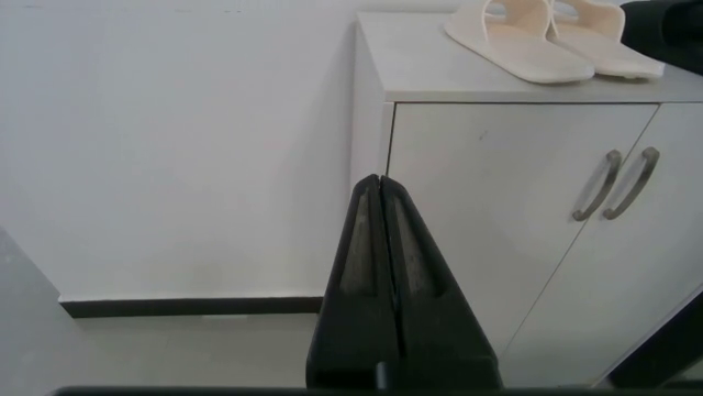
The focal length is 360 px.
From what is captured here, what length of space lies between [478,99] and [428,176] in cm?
5.9

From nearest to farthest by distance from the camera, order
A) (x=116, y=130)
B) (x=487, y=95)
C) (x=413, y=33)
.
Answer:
(x=487, y=95) < (x=413, y=33) < (x=116, y=130)

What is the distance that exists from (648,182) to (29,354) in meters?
0.925

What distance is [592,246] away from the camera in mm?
313

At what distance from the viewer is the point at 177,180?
490mm

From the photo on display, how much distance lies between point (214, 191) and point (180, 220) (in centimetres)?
8.6

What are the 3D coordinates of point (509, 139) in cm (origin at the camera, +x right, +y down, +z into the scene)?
(10.2, -4.1, 23.0)

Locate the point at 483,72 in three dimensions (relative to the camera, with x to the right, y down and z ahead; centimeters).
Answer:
(8.8, -8.6, 23.4)

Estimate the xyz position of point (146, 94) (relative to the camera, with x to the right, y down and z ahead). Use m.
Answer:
(-0.231, -0.125, 0.406)

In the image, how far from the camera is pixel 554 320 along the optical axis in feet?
1.304

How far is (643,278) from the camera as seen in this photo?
1.166ft

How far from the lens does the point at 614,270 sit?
0.340 metres

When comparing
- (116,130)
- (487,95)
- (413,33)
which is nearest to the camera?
(487,95)

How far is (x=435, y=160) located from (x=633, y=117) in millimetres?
127

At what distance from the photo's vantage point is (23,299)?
0.706 m

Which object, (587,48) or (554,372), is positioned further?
(554,372)

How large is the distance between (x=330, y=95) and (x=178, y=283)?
0.457m

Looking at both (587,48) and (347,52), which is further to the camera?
(347,52)

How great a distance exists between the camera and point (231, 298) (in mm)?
681

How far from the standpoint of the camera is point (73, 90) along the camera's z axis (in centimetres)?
39.9

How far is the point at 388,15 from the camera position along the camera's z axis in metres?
0.352

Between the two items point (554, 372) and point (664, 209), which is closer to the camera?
point (664, 209)

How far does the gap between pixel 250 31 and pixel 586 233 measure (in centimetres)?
36.8
